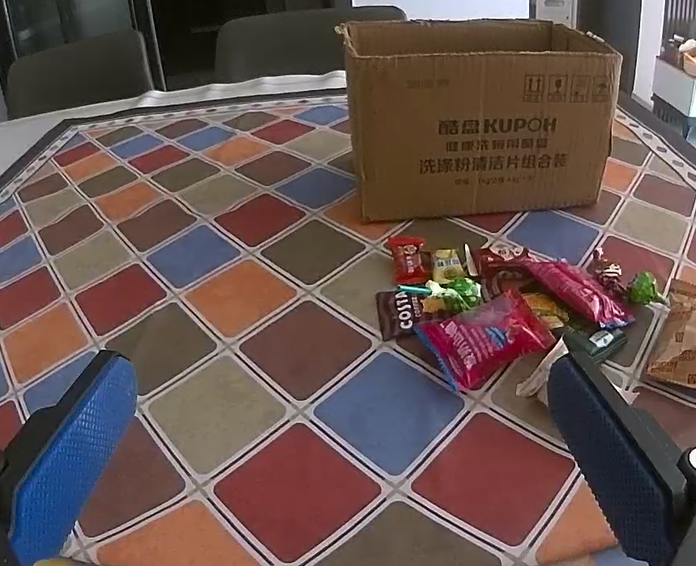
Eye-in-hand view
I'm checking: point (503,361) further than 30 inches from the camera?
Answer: No
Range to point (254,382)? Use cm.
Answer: 31.0 centimeters
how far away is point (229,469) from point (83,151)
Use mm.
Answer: 584 millimeters
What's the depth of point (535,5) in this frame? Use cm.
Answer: 309.4 centimeters
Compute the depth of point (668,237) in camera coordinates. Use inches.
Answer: 15.2 inches
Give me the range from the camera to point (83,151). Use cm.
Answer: 64.6 centimeters
